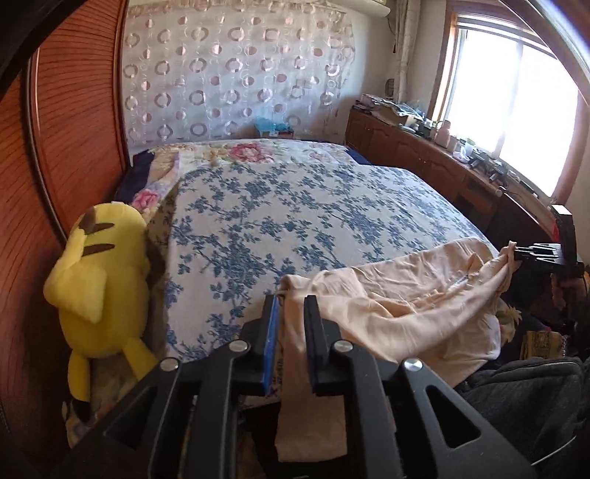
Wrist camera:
Question: So how far away from us is the blue-flowered white cover located at (x=295, y=210) in this picture?
[1] 0.4 m
[2] 0.2 m
Answer: [1] 0.4 m

Question: What's the distance to the rose-patterned quilt located at (x=250, y=150) from the camera position?
[1] 1.3 m
[2] 0.9 m
Answer: [1] 1.3 m

Question: Which of these is closer to the viewer: the spot at pixel (x=288, y=196) or the spot at pixel (x=308, y=94)?
[1] the spot at pixel (x=308, y=94)
[2] the spot at pixel (x=288, y=196)
Answer: [2] the spot at pixel (x=288, y=196)

Question: Which has more distance from the camera: the yellow plush toy located at (x=100, y=279) or the peach T-shirt located at (x=398, y=309)?
[1] the peach T-shirt
[2] the yellow plush toy
Answer: [2] the yellow plush toy

Question: Which of the two, the spot at pixel (x=363, y=111) or the spot at pixel (x=436, y=96), is further from the camera?
[1] the spot at pixel (x=436, y=96)
[2] the spot at pixel (x=363, y=111)
Answer: [2] the spot at pixel (x=363, y=111)

